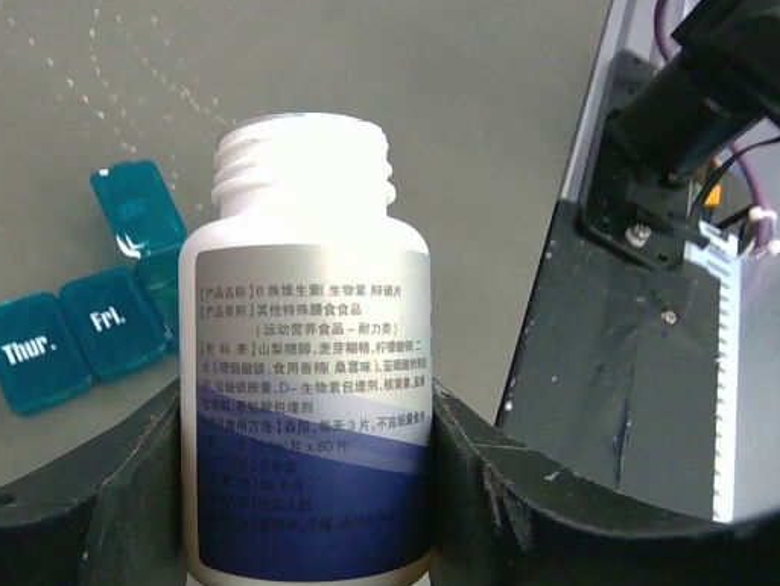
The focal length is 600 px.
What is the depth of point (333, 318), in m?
0.098
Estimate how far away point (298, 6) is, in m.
0.369
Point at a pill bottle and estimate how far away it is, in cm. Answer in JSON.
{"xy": [304, 286], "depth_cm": 9.8}
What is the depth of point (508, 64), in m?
0.410
